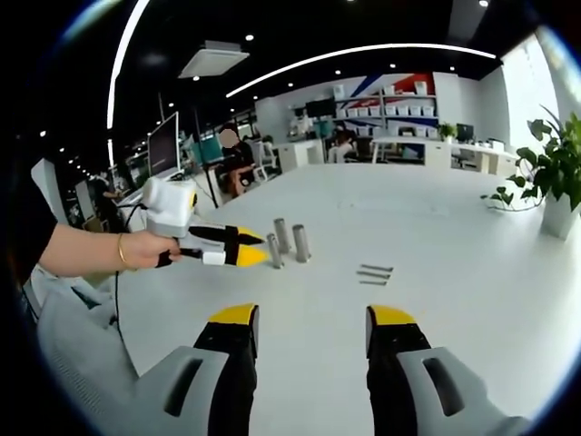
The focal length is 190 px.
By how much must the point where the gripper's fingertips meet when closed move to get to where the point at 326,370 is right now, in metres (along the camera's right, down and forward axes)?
(0.020, 0.091, 0.027)

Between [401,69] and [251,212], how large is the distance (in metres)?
5.83

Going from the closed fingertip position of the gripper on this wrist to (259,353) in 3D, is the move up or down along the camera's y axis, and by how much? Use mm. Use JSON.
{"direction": "down", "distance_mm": 90}

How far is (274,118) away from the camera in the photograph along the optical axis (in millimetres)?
5448

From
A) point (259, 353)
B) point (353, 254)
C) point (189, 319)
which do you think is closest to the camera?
point (259, 353)

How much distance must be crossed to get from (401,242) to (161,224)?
15.24 inches

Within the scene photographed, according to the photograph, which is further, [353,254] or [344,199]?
[344,199]

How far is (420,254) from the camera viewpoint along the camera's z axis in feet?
0.93

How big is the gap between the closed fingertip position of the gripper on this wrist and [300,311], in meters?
0.12

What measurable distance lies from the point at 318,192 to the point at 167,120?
2.301ft

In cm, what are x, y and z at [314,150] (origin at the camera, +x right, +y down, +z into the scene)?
(24.0, -151.7, 391.9)

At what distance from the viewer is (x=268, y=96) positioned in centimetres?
521.3

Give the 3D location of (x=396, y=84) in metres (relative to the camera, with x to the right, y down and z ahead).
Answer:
(2.577, -3.807, 3.854)

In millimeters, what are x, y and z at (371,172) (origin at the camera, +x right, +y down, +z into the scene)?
(312, -224, 820)

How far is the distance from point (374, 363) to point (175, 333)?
0.28m

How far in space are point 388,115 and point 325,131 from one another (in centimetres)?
195.9

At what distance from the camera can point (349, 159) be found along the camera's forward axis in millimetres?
4574

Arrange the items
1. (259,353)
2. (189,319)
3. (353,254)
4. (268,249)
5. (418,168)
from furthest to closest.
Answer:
(418,168) → (268,249) → (353,254) → (189,319) → (259,353)

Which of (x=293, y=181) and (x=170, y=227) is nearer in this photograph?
(x=170, y=227)

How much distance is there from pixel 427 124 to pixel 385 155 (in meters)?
1.64

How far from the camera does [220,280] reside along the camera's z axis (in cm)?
30.6

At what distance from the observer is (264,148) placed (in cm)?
370.0

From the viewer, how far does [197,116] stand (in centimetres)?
152.0

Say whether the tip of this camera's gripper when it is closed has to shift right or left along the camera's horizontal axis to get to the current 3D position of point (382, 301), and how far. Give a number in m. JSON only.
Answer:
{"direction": "right", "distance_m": 0.100}

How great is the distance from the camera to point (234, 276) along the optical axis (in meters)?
0.31

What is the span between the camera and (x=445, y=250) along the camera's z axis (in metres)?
0.28
